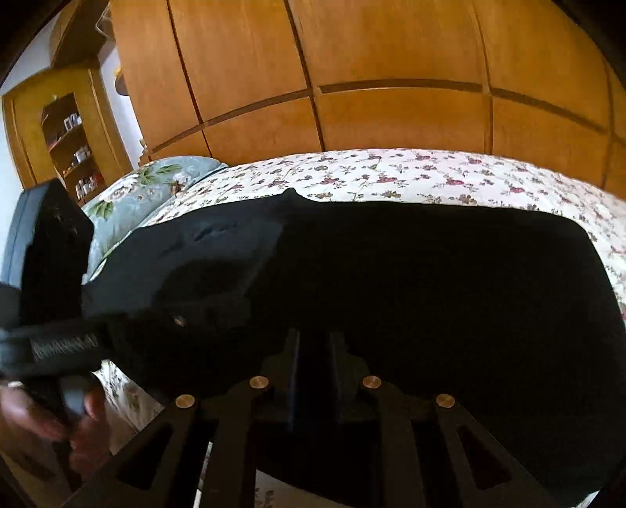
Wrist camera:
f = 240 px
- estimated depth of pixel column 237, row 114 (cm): 54.2
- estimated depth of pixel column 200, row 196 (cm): 45.8
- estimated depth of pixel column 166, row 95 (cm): 54.1
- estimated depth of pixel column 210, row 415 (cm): 6.2
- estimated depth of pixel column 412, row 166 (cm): 33.8
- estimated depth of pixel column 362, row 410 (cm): 6.6
